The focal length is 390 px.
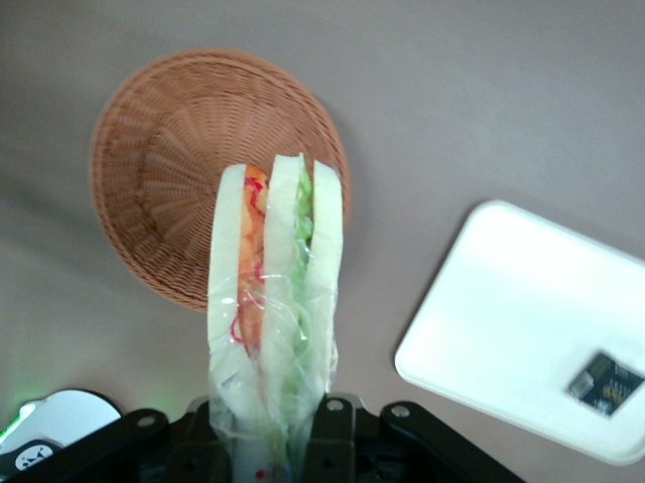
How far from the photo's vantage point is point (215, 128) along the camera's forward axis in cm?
45.6

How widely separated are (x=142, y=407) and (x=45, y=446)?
12.2cm

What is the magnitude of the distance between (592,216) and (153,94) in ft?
1.720

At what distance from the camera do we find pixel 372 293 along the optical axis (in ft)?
1.682

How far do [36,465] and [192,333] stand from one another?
47.9cm

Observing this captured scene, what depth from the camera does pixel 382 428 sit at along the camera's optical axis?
11.2 cm

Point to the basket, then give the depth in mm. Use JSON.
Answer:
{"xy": [171, 201], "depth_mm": 483}

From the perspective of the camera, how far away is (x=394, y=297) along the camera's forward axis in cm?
51.2

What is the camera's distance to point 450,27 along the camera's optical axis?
0.417 m

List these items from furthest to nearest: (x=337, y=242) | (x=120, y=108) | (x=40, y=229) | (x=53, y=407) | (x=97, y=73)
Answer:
1. (x=53, y=407)
2. (x=40, y=229)
3. (x=97, y=73)
4. (x=120, y=108)
5. (x=337, y=242)

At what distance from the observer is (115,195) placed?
45.6cm

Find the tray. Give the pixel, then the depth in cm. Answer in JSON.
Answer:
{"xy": [504, 333], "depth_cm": 51.3}

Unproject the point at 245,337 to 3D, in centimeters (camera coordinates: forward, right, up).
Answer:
(11.4, -2.3, -2.7)

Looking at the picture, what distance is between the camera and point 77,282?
1.770 feet

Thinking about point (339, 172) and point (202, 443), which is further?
point (339, 172)

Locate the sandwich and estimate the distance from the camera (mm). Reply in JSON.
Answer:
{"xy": [273, 303], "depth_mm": 116}

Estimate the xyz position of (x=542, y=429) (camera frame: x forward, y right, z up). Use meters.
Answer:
(0.551, 0.309, -0.260)

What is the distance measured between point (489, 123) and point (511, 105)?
0.097 ft

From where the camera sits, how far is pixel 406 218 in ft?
1.577
